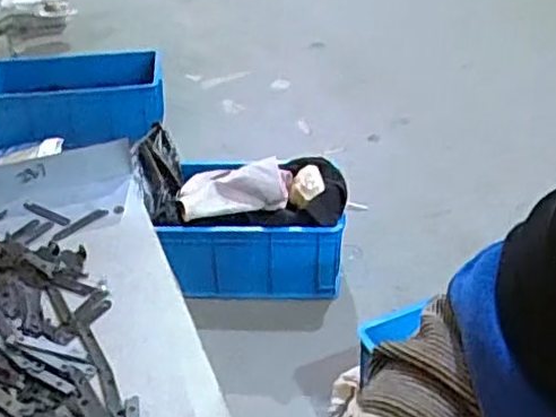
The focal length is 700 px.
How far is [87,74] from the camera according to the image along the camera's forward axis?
7.694 feet

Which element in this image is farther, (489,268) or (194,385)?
(194,385)

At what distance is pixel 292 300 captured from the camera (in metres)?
1.699

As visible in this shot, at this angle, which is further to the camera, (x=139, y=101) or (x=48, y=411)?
(x=139, y=101)

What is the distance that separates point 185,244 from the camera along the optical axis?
161.0 cm

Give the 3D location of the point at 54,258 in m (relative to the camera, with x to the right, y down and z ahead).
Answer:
(-0.179, 0.040, 0.554)

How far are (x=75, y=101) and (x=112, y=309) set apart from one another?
1943 mm

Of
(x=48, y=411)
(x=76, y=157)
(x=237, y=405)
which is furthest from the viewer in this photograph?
(x=237, y=405)

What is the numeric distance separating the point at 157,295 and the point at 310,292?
1.176m

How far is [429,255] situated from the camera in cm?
184.1

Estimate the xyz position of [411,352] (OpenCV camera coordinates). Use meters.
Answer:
(0.066, 0.071, 0.351)

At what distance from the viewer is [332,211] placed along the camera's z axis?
160.3cm

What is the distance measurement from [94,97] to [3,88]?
31.5cm

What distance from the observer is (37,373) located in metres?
0.448

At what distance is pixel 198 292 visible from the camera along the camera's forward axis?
5.479ft

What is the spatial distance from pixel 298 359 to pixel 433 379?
118.0 cm

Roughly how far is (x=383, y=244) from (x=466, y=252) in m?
0.218

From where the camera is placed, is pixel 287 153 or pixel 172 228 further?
pixel 287 153

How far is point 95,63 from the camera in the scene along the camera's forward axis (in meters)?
2.386

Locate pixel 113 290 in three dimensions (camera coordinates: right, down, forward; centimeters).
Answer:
(-12.3, 6.2, 52.1)

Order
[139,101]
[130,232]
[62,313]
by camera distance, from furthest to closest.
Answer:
[139,101] > [130,232] > [62,313]

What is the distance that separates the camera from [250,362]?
1476 mm

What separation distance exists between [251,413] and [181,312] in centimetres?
94.0
